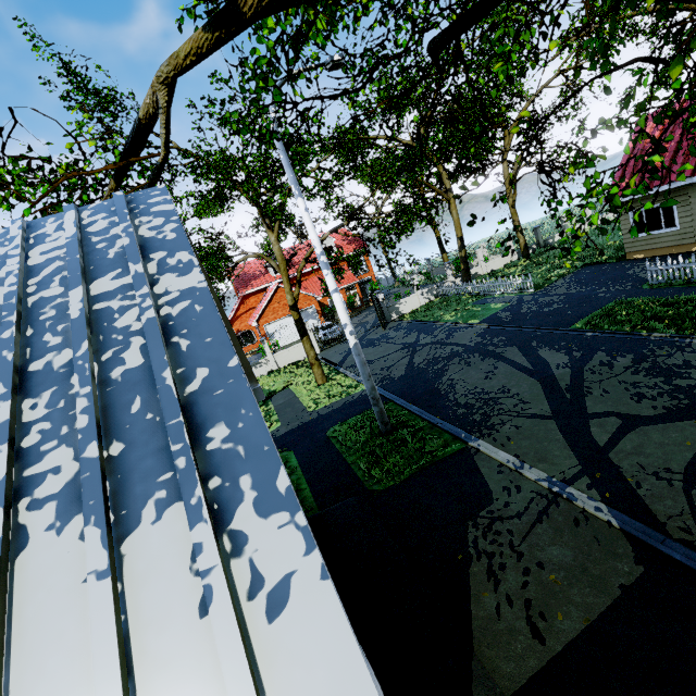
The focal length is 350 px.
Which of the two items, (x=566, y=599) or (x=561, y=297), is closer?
(x=566, y=599)

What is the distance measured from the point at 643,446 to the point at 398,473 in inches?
196

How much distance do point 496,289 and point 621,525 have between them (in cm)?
1899

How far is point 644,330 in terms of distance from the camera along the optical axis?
11180mm

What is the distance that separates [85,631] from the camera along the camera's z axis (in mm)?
1541

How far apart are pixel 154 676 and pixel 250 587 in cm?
46

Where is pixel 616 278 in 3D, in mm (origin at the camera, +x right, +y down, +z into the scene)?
(12674, -3265, 16453)

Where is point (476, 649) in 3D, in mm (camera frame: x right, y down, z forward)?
(1656, 3879, 4473)

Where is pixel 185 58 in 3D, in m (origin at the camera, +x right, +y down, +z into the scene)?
(-1.83, -3.27, 3.93)

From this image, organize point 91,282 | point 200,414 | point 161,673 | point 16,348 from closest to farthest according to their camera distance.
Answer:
point 161,673, point 200,414, point 16,348, point 91,282

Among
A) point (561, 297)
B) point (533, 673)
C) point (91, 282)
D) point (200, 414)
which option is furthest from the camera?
point (561, 297)

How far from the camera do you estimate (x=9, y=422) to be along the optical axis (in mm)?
2109

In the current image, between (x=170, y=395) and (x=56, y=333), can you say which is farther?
(x=56, y=333)

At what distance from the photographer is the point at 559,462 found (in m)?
7.16

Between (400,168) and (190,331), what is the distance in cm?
1388

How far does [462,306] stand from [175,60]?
849 inches

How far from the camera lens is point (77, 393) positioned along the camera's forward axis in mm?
2215

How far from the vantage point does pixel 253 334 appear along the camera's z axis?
37.5m

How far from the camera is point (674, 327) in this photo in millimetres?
10461

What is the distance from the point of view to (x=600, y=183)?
500 centimetres

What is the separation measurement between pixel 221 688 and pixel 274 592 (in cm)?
37

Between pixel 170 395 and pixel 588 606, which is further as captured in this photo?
pixel 588 606

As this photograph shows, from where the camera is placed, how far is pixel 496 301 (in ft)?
68.2
